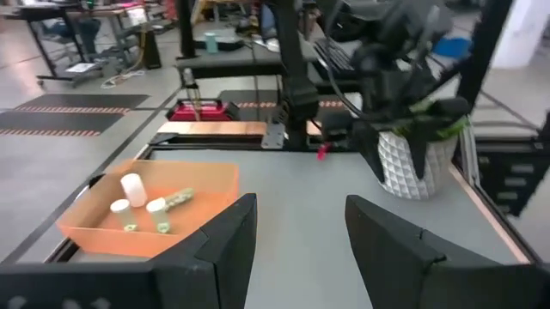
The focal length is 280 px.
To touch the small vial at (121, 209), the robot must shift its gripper 26.8cm to the left, 18.1cm down and 30.2cm forward.
